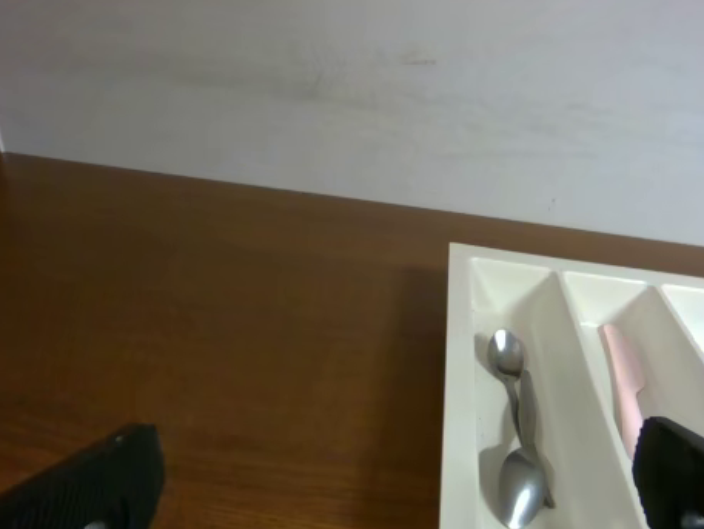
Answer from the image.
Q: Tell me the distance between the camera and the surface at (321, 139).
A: ~0.601 meters
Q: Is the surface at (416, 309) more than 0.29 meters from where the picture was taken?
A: yes
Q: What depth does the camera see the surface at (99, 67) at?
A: ~0.614 meters
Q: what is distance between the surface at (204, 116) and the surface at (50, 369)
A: ~0.362 meters
